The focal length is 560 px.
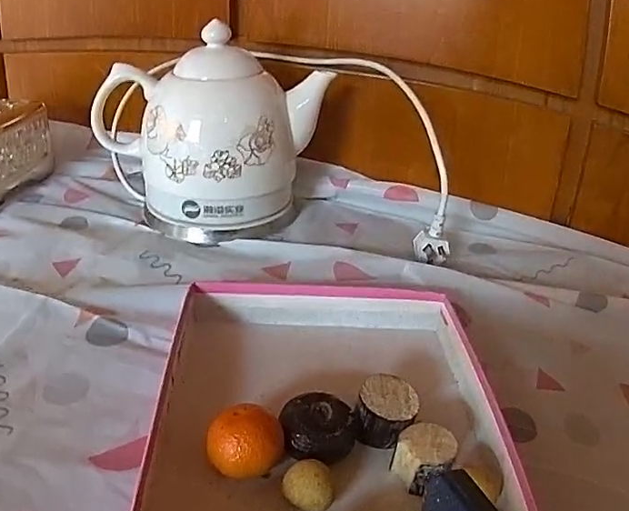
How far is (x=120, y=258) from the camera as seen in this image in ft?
1.50

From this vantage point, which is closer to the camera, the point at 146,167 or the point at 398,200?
the point at 146,167

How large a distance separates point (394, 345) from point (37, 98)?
617mm

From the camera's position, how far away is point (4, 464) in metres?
0.25

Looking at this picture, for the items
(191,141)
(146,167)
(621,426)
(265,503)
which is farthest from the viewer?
(146,167)

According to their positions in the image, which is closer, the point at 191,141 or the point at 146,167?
the point at 191,141

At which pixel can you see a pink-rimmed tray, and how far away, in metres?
[150, 456], 0.245 metres

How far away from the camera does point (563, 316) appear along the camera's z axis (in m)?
0.43

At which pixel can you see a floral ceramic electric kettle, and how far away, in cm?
[216,152], 46.9 cm

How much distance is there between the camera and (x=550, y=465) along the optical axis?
0.30 metres

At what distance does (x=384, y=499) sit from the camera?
0.27 metres

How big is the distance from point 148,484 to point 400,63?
1.569 feet

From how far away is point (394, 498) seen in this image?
268mm

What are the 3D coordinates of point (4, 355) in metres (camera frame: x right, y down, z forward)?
(-0.209, 0.067, 0.333)

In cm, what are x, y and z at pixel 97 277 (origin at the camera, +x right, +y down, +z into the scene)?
(-17.9, 1.7, 43.8)

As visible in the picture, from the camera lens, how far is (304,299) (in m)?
0.39

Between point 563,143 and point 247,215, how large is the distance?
0.34m

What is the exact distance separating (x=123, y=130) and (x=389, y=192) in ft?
1.13

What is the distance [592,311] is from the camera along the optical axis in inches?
17.28
